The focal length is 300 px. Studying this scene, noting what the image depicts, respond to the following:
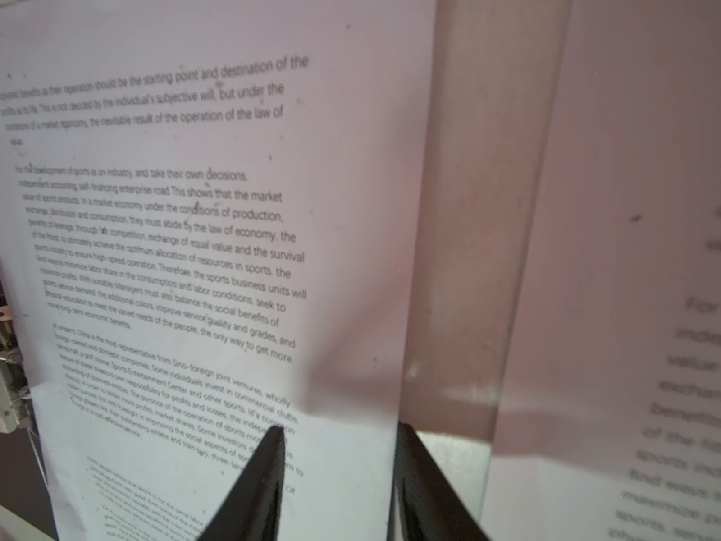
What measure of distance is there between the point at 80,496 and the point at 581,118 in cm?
29.9

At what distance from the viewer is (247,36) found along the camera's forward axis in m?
0.082

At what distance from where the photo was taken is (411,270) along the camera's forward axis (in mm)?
89

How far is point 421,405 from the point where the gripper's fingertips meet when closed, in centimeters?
3.0

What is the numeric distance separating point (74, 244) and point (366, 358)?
13.5 centimetres

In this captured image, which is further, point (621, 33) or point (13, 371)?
point (13, 371)

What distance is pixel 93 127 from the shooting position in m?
0.105

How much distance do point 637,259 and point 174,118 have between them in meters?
0.132

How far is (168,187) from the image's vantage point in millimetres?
102

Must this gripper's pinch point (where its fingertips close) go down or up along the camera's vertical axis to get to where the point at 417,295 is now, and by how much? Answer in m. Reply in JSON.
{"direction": "up", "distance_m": 0.043}

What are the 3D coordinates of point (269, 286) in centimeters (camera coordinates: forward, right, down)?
(10.1, -3.1, 0.5)

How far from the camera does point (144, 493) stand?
15.4 cm

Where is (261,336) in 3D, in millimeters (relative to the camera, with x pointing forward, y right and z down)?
(108, -36, 23)

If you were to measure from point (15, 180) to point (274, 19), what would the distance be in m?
0.143

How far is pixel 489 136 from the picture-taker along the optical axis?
7.5 centimetres

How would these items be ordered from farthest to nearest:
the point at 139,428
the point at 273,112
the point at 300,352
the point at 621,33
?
the point at 139,428 > the point at 300,352 > the point at 273,112 > the point at 621,33

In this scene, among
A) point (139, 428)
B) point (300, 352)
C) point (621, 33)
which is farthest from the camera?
point (139, 428)

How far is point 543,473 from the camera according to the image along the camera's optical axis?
93mm

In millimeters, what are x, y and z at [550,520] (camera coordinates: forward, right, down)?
(96, 56, 70)

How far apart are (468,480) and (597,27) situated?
0.115 metres

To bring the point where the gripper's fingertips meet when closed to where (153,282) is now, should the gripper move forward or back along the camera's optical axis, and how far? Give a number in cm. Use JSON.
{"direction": "forward", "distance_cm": 2.1}

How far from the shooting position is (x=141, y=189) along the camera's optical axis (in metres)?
0.105

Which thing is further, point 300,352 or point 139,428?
point 139,428

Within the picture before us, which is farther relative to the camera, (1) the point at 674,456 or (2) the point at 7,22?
(2) the point at 7,22

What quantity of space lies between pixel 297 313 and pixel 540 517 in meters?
0.095

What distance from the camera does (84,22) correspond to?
0.095 m

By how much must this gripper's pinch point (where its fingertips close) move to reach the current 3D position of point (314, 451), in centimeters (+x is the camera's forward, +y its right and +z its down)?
(2.2, -0.9, 1.5)
